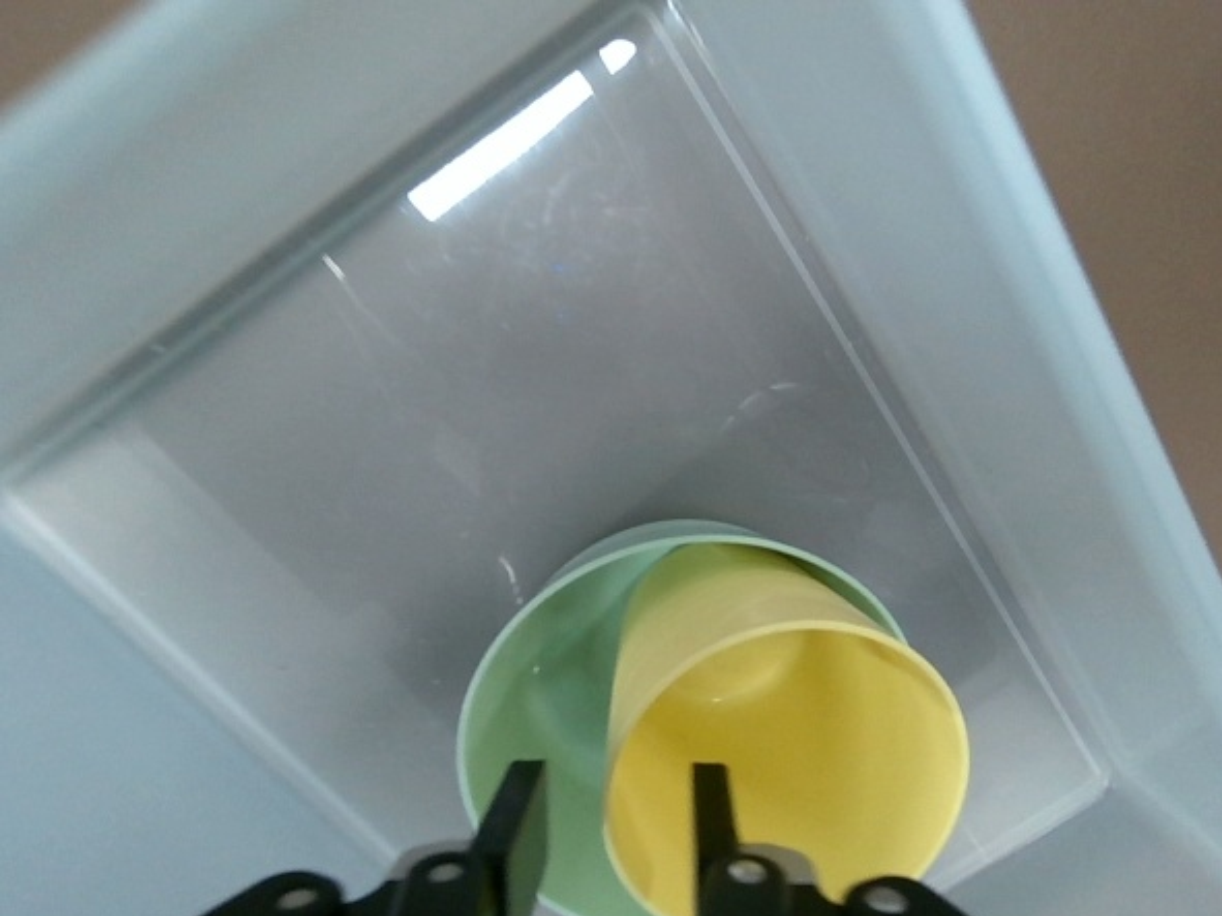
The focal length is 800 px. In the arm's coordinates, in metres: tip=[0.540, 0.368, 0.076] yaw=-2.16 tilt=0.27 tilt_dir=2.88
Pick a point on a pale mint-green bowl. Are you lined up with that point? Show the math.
Pale mint-green bowl: pixel (530, 726)
Spot straight below the gripper: (617, 804)
Offset right in the picture ≈ -0.024 m
Offset up in the picture ≈ -0.027 m (measured in the arm's xy plane; from this camera angle, the point appears above the landing spot)
Picture right, in the arm's axes = (cos(yaw), sin(yaw)) = (cos(-2.16), sin(-2.16)) = (-0.556, -0.831)
Picture up, in the arm's axes = (-sin(yaw), cos(yaw)) = (0.831, -0.556)
Move = offset right * picture right + offset up * picture up = -0.024 * (-0.556, -0.831) + (-0.027) * (0.831, -0.556) = (-0.009, 0.035) m
New position = tip + move = (0.540, 0.368) + (-0.009, 0.035) = (0.531, 0.403) m
Length of the move = sqrt((-0.009)^2 + 0.035^2) = 0.036 m
Lined up (within 0.02 m)? 0.036 >= 0.02, so no
